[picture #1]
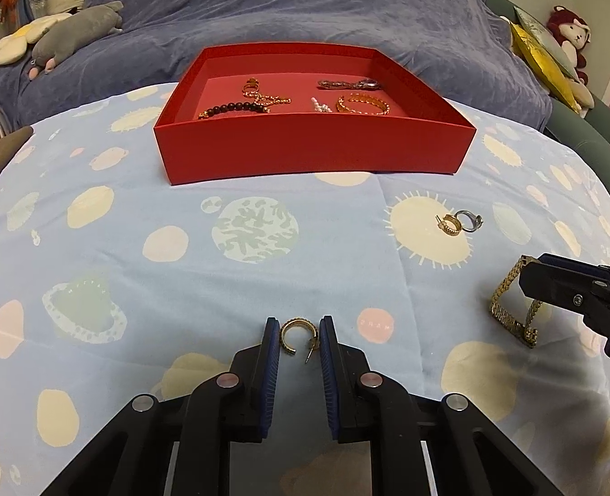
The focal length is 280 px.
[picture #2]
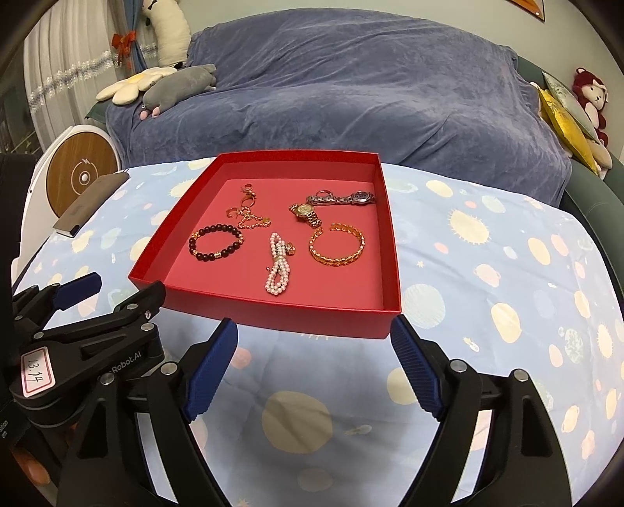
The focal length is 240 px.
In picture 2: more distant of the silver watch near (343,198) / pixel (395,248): silver watch near (343,198)
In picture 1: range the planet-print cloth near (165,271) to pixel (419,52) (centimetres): 91.4
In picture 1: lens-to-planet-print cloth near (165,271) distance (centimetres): 14.4
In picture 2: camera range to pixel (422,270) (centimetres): 23.5
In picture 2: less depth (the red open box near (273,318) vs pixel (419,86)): red open box near (273,318)
